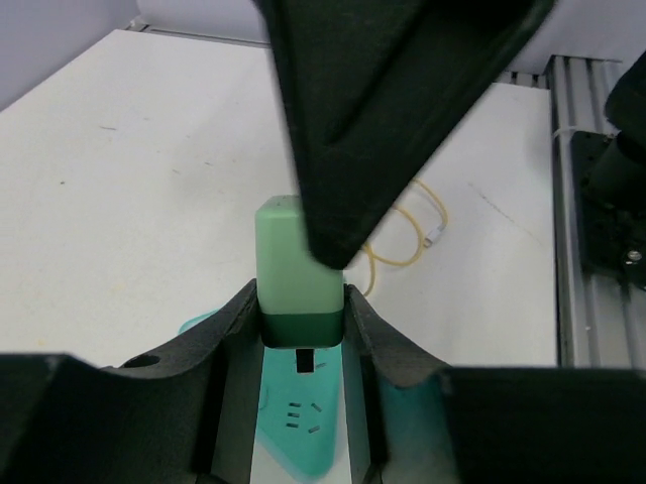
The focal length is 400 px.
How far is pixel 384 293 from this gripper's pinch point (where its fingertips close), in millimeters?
204

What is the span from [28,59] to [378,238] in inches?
22.35

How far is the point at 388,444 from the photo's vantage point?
6.1cm

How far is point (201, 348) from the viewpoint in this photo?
0.084 meters

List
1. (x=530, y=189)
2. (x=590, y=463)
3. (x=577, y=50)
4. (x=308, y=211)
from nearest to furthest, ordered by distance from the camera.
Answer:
(x=590, y=463) → (x=308, y=211) → (x=530, y=189) → (x=577, y=50)

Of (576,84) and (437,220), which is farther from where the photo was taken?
(576,84)

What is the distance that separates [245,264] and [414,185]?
197 millimetres

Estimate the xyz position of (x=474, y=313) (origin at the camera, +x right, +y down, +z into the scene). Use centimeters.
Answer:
(12.9, 5.7, 33.0)

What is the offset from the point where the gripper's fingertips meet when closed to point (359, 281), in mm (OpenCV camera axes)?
(40, 15, 202)

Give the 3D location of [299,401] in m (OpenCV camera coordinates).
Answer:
(-0.014, 0.103, 0.257)

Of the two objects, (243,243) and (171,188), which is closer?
(243,243)

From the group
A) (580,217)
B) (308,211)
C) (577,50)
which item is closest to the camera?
(308,211)

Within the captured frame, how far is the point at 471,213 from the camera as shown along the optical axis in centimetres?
39.7

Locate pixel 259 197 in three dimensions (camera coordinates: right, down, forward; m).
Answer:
(-0.065, -0.050, 0.419)

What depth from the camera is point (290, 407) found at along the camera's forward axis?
253 mm

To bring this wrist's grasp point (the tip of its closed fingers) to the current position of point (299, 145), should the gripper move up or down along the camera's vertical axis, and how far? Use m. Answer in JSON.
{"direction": "up", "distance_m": 0.042}

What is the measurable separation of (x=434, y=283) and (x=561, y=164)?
21.8 cm

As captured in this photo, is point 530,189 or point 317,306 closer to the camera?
point 317,306

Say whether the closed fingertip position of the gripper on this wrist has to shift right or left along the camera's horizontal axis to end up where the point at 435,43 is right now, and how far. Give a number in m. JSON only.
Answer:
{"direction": "right", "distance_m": 0.032}

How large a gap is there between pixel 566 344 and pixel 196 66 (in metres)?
0.588

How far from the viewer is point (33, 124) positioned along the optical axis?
0.509 meters

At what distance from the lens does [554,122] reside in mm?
489

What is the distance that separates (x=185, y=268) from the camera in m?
0.365

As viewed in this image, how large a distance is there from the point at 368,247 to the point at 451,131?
0.284m

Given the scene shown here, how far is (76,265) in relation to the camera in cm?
37.0

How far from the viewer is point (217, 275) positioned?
360mm

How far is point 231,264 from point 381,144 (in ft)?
0.948
